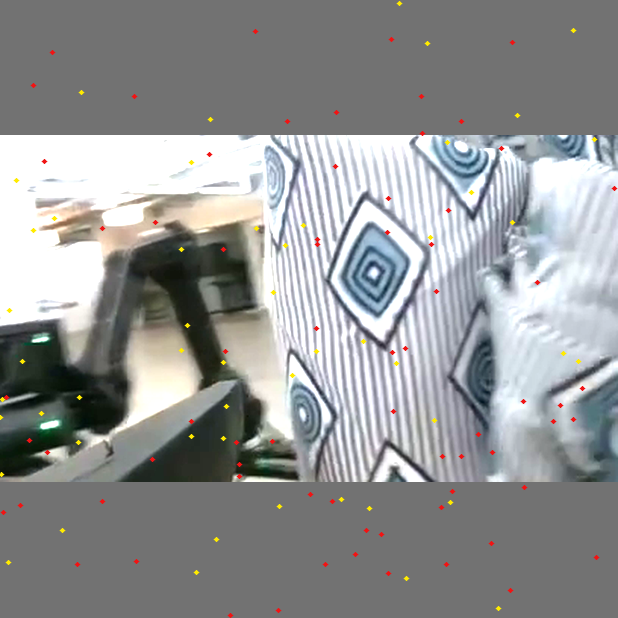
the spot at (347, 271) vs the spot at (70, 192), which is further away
The spot at (70, 192).
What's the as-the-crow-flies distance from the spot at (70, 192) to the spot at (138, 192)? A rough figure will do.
0.6 meters.
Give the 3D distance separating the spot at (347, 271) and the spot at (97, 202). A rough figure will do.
5.0 meters.
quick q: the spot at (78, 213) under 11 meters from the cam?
Yes.
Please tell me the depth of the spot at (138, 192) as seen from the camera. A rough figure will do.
4.6 meters.
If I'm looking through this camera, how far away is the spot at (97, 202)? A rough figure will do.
4.6 meters.
